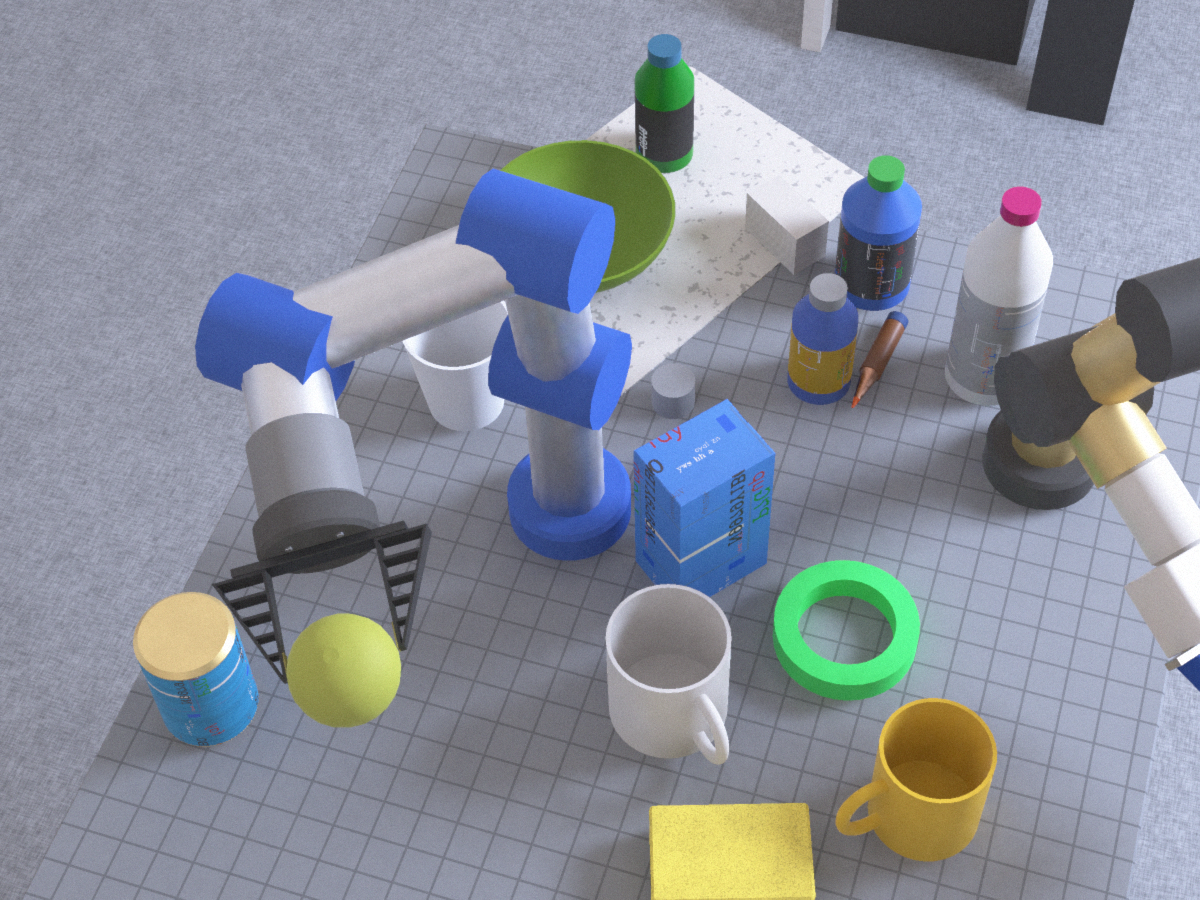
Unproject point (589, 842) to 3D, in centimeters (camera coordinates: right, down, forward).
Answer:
(-0.8, 28.7, 144.0)

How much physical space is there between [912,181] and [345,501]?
1.952 metres

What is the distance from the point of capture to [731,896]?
1370 mm

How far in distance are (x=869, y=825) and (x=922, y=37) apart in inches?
80.08

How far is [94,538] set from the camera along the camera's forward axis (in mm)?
2685

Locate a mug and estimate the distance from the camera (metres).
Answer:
(931, 767), 1.464 metres

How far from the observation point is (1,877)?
2.397m

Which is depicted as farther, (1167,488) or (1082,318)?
(1082,318)

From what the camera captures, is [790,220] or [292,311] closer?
[292,311]

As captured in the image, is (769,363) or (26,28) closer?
(769,363)

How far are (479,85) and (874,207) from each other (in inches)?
64.77

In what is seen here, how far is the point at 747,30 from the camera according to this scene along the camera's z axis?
3.245 meters

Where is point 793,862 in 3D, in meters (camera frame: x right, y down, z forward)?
(0.136, 0.290, 1.384)

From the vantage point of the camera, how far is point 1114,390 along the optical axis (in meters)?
1.344

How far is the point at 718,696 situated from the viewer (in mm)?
1438

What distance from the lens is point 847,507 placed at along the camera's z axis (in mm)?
1607

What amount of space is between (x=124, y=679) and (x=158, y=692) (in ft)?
3.820

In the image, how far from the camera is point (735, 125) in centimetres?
186.4
